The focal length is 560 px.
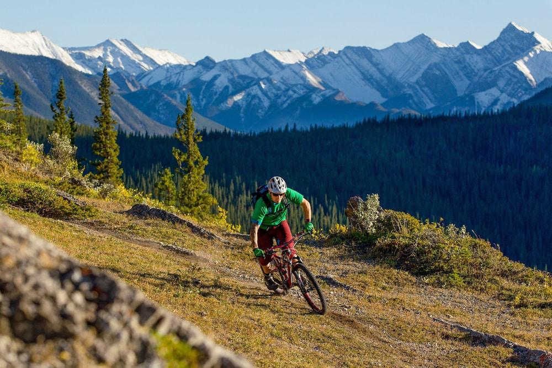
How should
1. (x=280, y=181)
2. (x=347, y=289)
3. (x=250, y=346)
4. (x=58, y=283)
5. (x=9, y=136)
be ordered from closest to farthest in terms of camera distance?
(x=58, y=283)
(x=250, y=346)
(x=280, y=181)
(x=347, y=289)
(x=9, y=136)

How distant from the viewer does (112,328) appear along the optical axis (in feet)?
12.4

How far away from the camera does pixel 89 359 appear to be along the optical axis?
12.0 feet

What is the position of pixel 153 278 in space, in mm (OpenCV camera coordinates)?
(-3516, 2702, 15938)

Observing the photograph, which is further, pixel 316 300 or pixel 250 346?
pixel 316 300

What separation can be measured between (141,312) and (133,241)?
19463 millimetres

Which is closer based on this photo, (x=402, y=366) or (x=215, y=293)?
(x=402, y=366)

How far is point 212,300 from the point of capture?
1500 centimetres

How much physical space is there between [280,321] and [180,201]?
216ft

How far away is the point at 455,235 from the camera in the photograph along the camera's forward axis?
25.8 meters

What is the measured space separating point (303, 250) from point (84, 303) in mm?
22730

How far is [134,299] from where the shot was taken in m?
4.01

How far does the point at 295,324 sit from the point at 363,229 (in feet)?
43.9

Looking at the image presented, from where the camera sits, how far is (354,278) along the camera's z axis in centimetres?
2150

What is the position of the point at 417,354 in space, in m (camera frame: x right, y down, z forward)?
(3.51, 4.22, 13.79)

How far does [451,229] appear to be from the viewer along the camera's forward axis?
25.8 meters

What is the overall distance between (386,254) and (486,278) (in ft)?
14.1

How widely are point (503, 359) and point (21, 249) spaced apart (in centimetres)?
1281

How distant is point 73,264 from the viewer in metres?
4.07

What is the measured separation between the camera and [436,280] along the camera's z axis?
72.8ft

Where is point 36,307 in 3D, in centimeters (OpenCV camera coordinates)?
(-158, 82, 368)

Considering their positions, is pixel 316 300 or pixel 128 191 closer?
pixel 316 300

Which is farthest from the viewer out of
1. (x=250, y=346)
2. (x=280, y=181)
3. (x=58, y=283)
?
(x=280, y=181)
